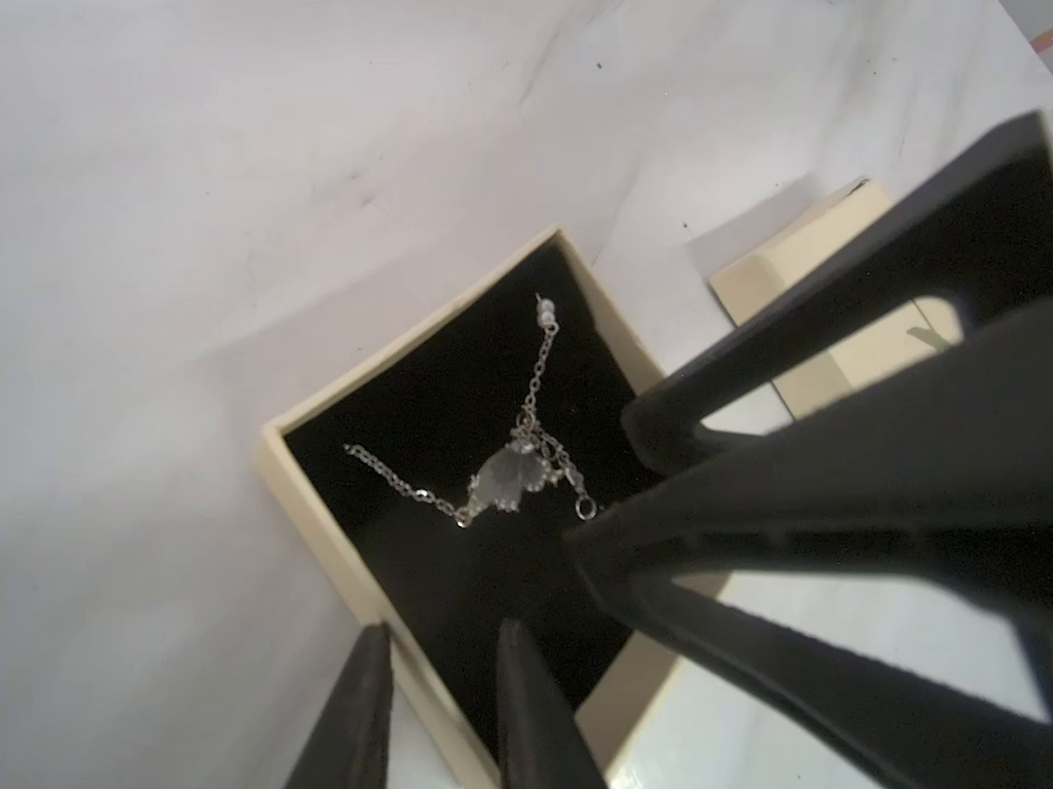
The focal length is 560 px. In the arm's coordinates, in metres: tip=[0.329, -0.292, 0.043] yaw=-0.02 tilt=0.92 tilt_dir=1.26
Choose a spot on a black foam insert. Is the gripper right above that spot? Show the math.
Black foam insert: at (431, 414)
Where the gripper would land: (429, 650)
Gap right in the picture ≈ 0.000 m
Gap up in the picture ≈ 0.043 m
Picture right, in the arm's axes = (cos(yaw), sin(yaw)) = (cos(-0.02), sin(-0.02)) = (1.000, -0.020)
Picture up, in the arm's axes = (-sin(yaw), cos(yaw)) = (0.020, 1.000)
Move = gap right · picture right + gap up · picture up = 0.000 · (1.000, -0.020) + 0.043 · (0.020, 1.000) = (0.001, 0.043) m
Goal = tip + move = (0.329, -0.292) + (0.001, 0.043) = (0.330, -0.249) m
Length of the move = √(0.001² + 0.043²) = 0.043 m
Lined up (within 0.02 m)? 0.043 ≥ 0.02, so no
